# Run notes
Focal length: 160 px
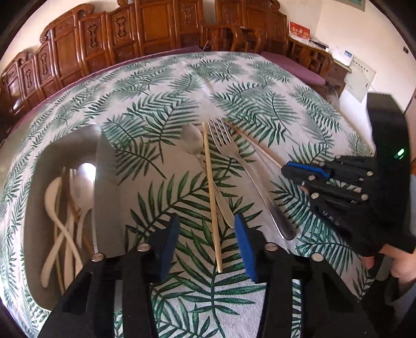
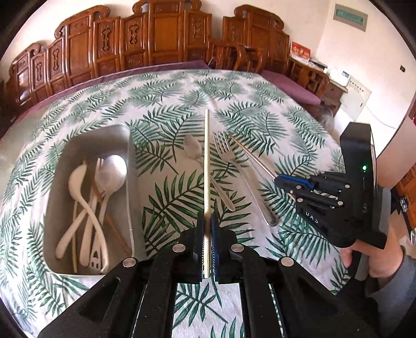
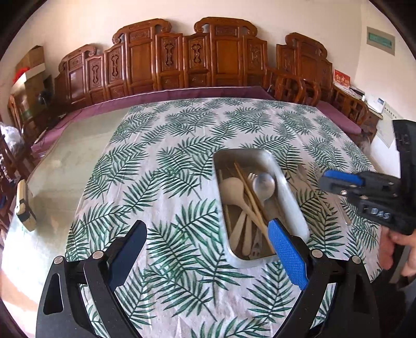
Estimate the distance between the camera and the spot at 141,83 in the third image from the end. 12.4in
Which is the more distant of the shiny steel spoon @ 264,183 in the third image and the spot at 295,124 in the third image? the spot at 295,124 in the third image
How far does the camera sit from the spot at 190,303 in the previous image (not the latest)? 5.2in
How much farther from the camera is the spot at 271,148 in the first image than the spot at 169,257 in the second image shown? 5.5in
